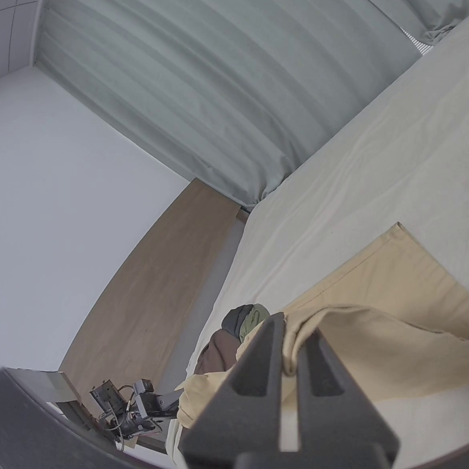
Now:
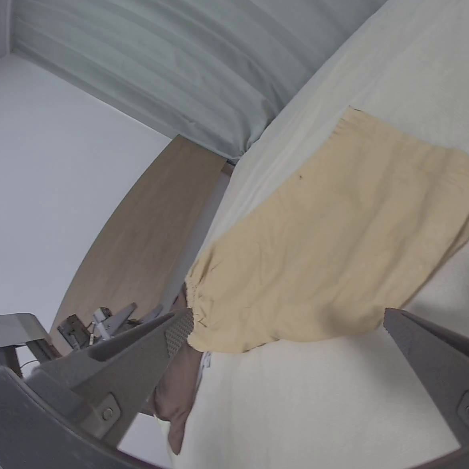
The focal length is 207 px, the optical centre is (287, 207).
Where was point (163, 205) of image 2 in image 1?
[180, 249]
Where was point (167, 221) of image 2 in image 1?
[184, 266]
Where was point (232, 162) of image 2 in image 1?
[246, 209]
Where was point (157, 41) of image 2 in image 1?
[185, 88]
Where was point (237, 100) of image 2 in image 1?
[257, 153]
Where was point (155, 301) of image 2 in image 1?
[171, 345]
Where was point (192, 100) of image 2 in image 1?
[213, 148]
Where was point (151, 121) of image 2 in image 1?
[170, 163]
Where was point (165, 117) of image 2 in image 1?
[184, 160]
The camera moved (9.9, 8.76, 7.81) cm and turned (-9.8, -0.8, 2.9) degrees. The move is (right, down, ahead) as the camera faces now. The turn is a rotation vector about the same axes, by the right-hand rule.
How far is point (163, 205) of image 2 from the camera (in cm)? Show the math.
In image 1: (180, 249)
Lens distortion: too large to triangulate
Depth ≈ 100.5 cm
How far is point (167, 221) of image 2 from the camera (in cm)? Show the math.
In image 1: (184, 266)
Lens distortion: too large to triangulate
Depth ≈ 97.7 cm
